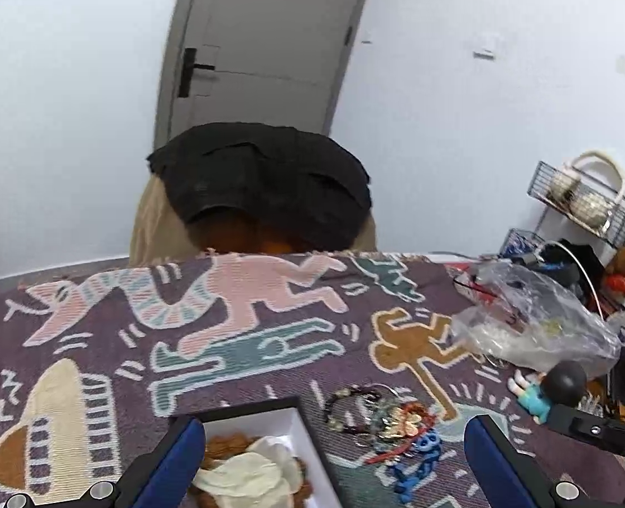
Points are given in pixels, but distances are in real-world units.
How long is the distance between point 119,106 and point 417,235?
54.27 inches

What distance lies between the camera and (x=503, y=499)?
0.066 meters

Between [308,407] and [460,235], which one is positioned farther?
[460,235]

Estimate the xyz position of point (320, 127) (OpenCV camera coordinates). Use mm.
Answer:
(32, -686, 1759)

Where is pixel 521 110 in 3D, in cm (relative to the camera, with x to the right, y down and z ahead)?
(60.2, -46.4, 83.0)

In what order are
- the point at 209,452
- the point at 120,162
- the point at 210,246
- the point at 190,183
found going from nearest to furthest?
the point at 209,452
the point at 190,183
the point at 210,246
the point at 120,162

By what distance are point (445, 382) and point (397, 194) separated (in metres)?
1.077

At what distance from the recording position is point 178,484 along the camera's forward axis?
3.14 inches

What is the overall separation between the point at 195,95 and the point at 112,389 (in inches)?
56.86

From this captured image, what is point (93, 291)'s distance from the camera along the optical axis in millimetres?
372

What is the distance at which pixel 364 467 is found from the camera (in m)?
0.256

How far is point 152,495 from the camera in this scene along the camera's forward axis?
65 mm

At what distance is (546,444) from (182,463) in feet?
1.363

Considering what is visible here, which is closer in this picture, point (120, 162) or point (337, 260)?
point (337, 260)

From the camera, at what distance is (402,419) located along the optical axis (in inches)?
11.23

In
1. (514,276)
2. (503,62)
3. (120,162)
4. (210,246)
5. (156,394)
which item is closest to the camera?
(156,394)

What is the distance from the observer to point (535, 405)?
0.332 metres

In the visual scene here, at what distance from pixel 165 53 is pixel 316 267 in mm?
1323

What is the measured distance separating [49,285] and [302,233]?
1.598 feet

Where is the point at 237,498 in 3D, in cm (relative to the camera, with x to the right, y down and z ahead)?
(-5.6, 16.5, 18.9)

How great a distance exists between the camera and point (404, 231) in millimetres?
1328

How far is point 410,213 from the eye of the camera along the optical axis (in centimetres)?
129.4

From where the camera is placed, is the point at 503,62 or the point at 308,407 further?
the point at 503,62
